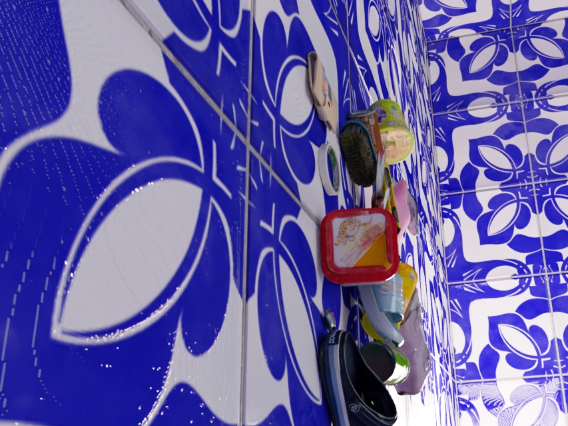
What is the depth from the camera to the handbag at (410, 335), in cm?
133.3
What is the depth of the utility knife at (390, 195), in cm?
121.7
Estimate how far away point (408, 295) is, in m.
1.182
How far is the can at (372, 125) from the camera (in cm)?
124.4
